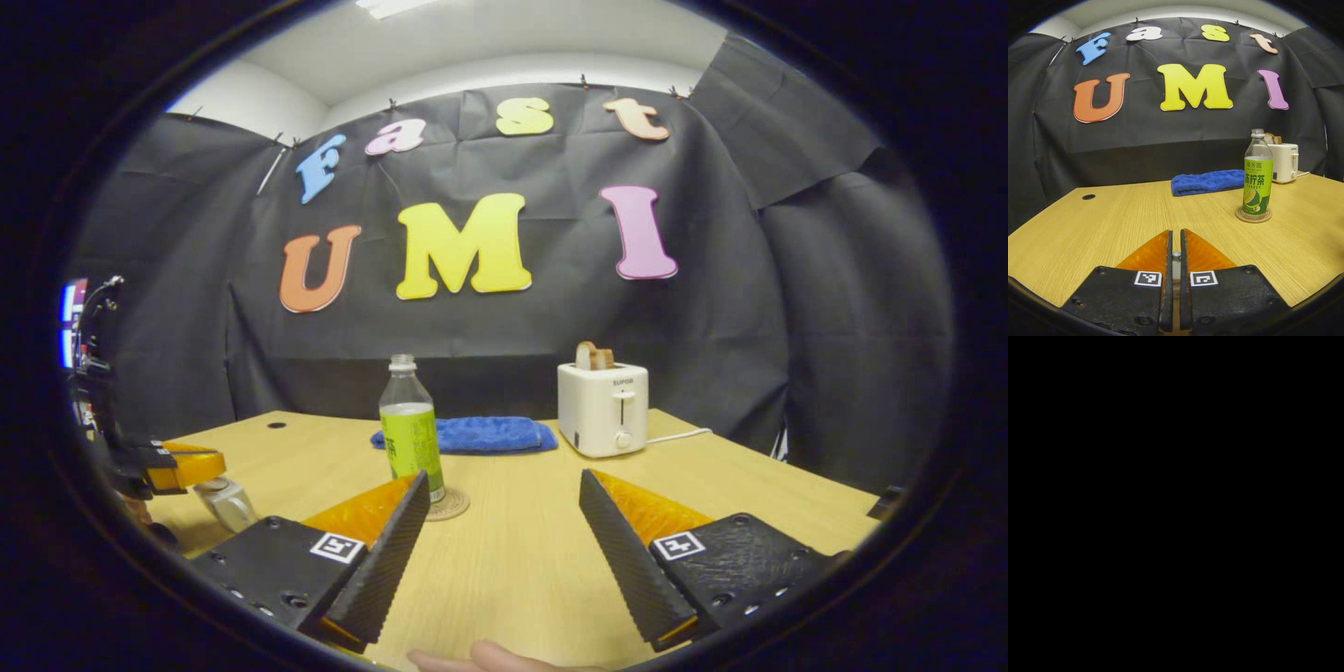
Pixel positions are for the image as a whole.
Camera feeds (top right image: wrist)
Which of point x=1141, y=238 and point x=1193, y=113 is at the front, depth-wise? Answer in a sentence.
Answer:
Between point x=1193, y=113 and point x=1141, y=238, the nearer to the camera turns out to be point x=1141, y=238.
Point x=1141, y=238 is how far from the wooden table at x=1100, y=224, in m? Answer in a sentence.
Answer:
The actual distance between the wooden table at x=1100, y=224 and point x=1141, y=238 is close to 0.119m.
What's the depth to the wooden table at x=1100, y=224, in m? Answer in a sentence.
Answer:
In this image, the depth of the wooden table at x=1100, y=224 is roughly 0.289m.
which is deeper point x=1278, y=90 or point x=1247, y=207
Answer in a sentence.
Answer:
Between point x=1278, y=90 and point x=1247, y=207, the one lying at greater depth is point x=1278, y=90.
